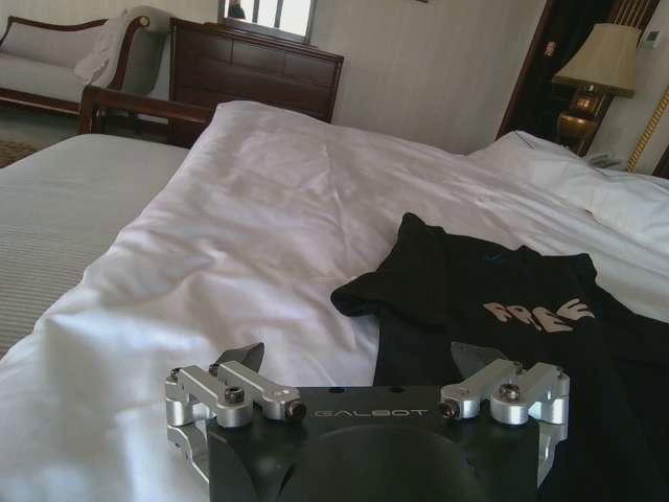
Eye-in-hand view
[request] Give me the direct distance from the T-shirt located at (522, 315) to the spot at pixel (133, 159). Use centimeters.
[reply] 119.3
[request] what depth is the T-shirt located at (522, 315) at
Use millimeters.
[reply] 531
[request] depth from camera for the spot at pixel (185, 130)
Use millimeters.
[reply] 2924
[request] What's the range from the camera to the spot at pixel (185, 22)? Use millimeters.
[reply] 2624
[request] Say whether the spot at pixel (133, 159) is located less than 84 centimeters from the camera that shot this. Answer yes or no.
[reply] No
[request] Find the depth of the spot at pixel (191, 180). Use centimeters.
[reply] 69.8
